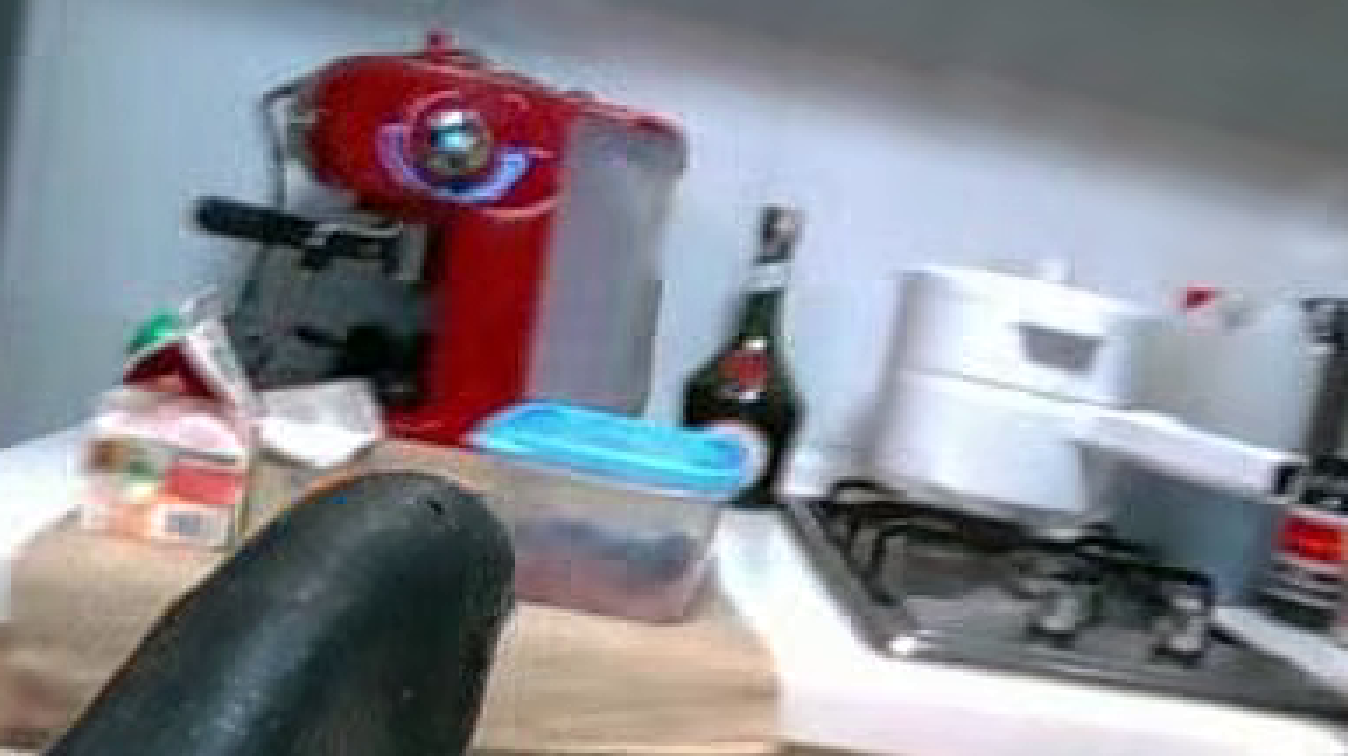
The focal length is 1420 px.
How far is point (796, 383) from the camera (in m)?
1.11
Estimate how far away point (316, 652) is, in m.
0.07
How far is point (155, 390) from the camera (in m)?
0.63
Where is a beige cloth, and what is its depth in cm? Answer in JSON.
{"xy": [582, 684], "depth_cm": 62.3}
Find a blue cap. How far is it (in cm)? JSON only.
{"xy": [652, 467], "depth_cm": 64.7}
